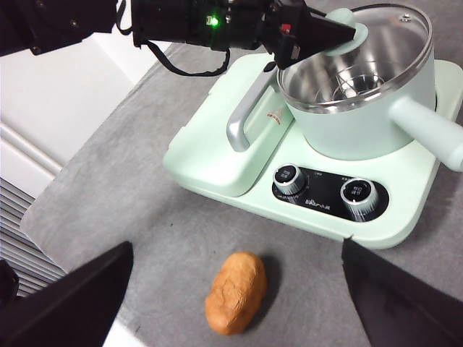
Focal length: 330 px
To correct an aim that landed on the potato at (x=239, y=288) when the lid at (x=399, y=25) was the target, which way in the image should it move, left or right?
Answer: Right
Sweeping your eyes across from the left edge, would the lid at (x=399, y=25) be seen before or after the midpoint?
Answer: After
